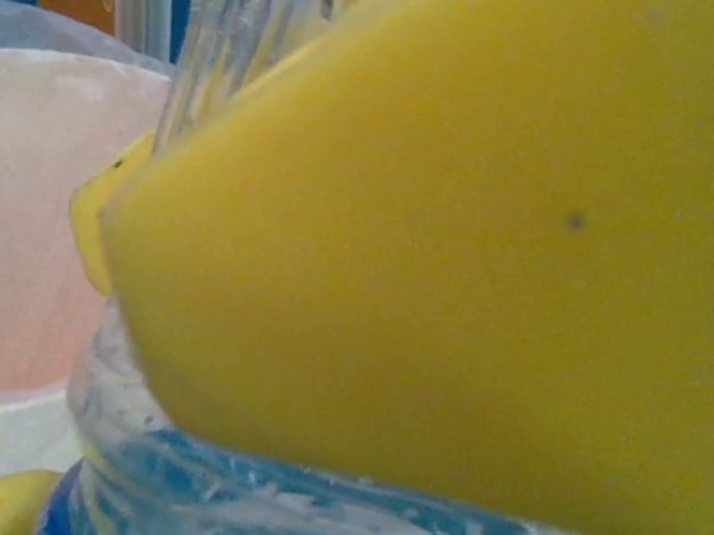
### Of the two, pixel (60,433) and pixel (47,265), which one is farther back? Format: JSON
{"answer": "pixel (47,265)"}

### Of the two, pixel (38,65) and pixel (22,256), which one is farther back? Format: JSON
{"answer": "pixel (22,256)"}

### Where along the depth axis is pixel (92,130), counting from the camera (centimeters)? Format: JSON
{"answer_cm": 40.6}

### Give the depth of pixel (24,148) relative to the camera. I need it in centimeters. Format: JSON
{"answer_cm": 40.8}

### What's the spatial distance between pixel (22,256) and pixel (74,92) (centimeters)? Format: JSON
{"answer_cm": 12.3}

### If I'm looking through this camera, how far away is pixel (74,92) (centimeters)? Format: JSON
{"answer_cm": 39.3}

### What's the distance between pixel (38,65) and pixel (47,265) (centimeters)? Format: JSON
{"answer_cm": 13.9}

